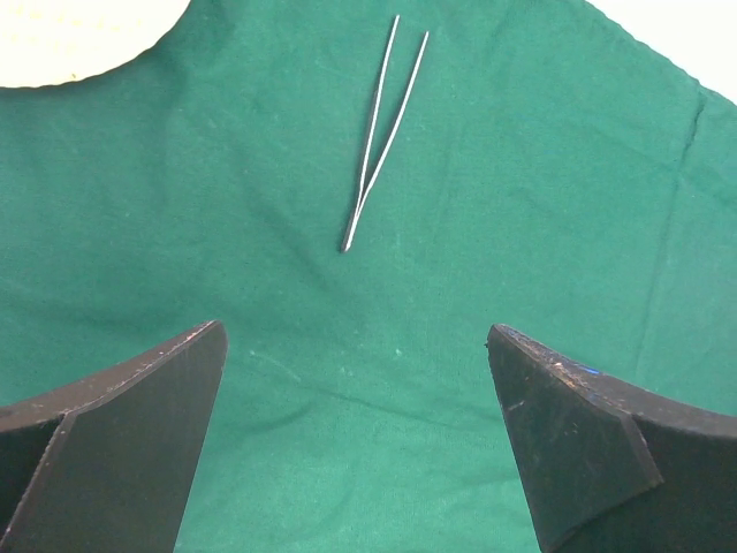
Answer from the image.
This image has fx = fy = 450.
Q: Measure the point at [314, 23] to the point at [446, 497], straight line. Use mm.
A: 280 millimetres
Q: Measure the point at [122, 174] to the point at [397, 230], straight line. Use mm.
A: 143 millimetres
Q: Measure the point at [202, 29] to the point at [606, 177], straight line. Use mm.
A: 269 millimetres
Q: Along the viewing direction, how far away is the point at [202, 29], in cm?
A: 22.2 centimetres
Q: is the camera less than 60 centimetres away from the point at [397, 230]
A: Yes
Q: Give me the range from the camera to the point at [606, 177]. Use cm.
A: 30.9 centimetres
